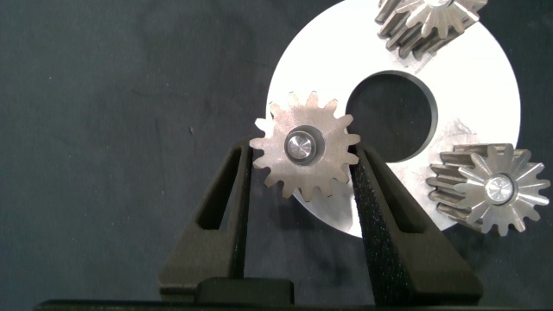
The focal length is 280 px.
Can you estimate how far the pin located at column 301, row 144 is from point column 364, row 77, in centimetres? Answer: Approximately 6.9 cm.
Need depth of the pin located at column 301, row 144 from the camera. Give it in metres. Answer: Approximately 0.111 m.
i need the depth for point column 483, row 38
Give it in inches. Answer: Approximately 5.9 in.
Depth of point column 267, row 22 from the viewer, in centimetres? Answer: Approximately 16.1 cm.
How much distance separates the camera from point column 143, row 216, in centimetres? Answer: Approximately 16.7 cm.
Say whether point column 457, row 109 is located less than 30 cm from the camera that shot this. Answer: Yes.
